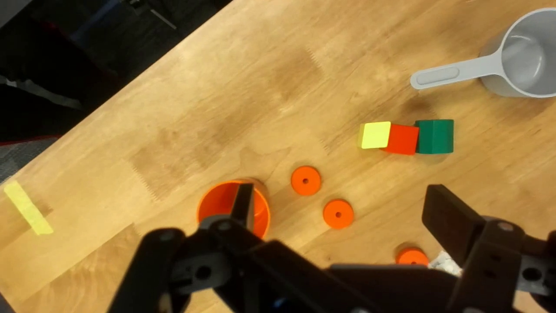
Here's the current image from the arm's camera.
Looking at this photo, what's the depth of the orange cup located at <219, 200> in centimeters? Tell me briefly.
Estimated at 36.9 cm.
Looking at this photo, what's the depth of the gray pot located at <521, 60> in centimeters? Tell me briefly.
Estimated at 36.5 cm.
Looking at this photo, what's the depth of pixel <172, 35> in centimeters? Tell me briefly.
Estimated at 112.8 cm.
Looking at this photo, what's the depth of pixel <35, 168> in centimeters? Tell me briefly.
Estimated at 43.0 cm.
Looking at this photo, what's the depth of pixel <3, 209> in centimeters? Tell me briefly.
Estimated at 44.0 cm.
